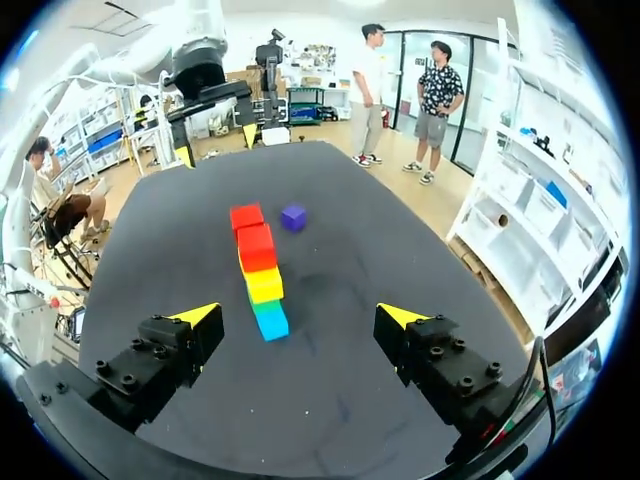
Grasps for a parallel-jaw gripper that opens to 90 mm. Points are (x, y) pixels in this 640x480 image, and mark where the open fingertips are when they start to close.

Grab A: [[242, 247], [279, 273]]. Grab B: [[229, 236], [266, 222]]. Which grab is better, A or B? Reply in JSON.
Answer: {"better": "B", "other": "finger_hits_object"}

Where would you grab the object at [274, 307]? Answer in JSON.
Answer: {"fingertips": [[233, 265], [285, 254]]}

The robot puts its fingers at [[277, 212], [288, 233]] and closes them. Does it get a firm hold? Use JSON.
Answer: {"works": false, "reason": "slips"}

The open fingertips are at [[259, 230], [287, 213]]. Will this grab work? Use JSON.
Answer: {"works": false, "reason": "slips"}

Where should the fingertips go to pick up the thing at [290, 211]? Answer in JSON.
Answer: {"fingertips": [[278, 232], [310, 213]]}

